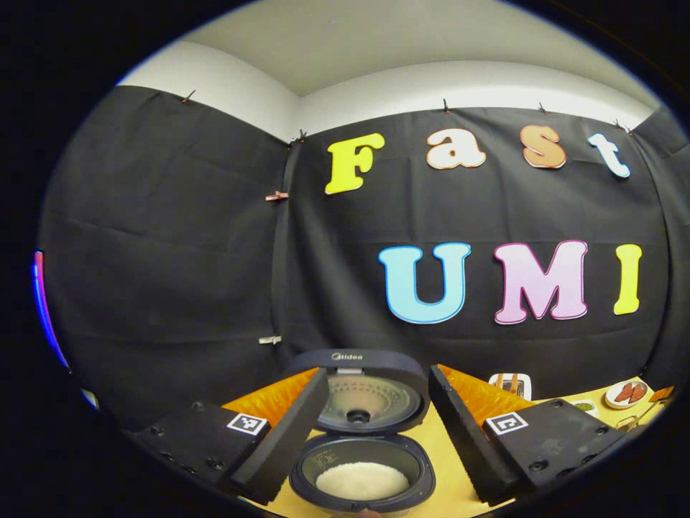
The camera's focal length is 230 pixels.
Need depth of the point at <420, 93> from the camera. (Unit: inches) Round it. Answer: 34 inches
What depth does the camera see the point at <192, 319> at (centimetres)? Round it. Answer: 67 centimetres
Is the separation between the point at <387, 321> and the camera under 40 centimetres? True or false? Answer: false
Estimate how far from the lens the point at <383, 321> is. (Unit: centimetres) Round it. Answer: 80 centimetres
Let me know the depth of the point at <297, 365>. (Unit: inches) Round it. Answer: 10 inches
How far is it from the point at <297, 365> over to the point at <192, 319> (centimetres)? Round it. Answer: 64 centimetres
